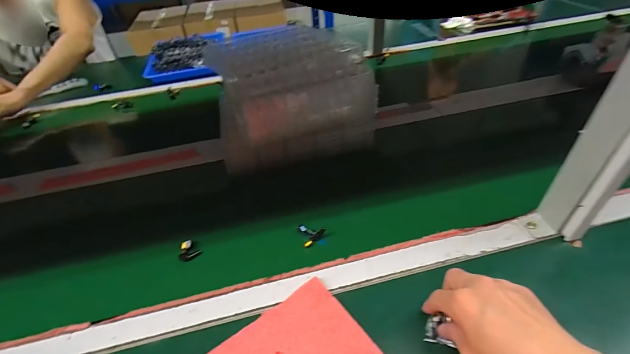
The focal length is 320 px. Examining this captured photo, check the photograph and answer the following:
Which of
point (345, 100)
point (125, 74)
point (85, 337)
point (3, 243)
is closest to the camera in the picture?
point (85, 337)

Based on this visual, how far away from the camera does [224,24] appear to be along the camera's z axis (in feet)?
7.250

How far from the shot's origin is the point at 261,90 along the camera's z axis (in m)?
0.549

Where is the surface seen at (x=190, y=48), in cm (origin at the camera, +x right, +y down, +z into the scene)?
(-40.5, -41.8, 103.3)

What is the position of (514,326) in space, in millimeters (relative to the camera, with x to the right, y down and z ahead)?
(171, 128, 271)

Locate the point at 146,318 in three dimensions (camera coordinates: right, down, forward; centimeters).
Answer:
(-22.2, 18.6, 41.7)

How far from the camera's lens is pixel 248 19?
216.7cm

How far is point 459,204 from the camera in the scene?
1.721 ft

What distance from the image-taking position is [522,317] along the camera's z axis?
10.83 inches

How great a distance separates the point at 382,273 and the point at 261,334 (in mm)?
178

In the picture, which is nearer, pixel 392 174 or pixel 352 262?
pixel 352 262

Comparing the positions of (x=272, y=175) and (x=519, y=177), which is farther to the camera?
(x=272, y=175)

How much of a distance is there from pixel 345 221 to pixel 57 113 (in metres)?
0.839

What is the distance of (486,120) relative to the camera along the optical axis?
3.023 feet

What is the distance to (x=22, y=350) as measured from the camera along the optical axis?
39.6 centimetres

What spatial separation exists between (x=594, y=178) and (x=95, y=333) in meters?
0.658

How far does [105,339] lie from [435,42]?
3.641 feet

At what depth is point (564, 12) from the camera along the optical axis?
989mm

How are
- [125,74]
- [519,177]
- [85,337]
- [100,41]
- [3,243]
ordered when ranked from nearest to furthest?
[85,337] → [519,177] → [3,243] → [100,41] → [125,74]

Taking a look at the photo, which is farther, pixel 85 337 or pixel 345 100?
pixel 345 100

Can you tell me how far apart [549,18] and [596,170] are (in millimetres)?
923

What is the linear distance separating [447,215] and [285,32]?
503 mm

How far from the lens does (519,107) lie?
872 mm
